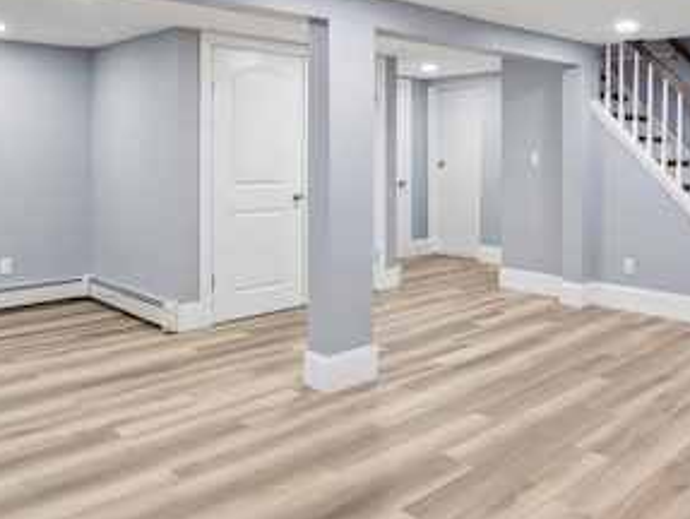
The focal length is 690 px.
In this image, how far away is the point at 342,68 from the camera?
12.4 ft

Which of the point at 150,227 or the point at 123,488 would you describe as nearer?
the point at 123,488

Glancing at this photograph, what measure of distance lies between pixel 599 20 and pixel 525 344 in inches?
91.4

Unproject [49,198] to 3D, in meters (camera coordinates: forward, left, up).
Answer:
(6.66, 2.49, 0.60)

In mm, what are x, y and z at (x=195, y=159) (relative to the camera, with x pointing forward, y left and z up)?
(5490, 1075, 790)

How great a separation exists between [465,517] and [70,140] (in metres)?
5.33

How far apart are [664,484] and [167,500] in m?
1.93

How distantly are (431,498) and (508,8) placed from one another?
9.56ft

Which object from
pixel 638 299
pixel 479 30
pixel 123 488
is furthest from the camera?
pixel 638 299

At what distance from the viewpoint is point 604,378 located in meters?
3.93

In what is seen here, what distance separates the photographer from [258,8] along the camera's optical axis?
11.4 ft

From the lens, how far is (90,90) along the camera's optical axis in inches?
263

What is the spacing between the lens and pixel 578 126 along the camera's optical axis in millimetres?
5448

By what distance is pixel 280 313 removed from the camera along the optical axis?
6.02 meters

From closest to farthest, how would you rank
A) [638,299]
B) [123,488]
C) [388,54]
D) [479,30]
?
[123,488], [479,30], [638,299], [388,54]

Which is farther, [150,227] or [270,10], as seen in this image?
[150,227]

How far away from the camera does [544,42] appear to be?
5.05 m

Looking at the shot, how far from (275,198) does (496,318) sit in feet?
6.86

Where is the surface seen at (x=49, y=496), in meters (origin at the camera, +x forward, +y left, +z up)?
(3.11, 1.08, -0.87)

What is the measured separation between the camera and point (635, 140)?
5.30 metres

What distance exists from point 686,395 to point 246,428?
2287 mm

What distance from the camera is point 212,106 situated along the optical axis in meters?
5.50

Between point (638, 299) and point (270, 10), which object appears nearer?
point (270, 10)
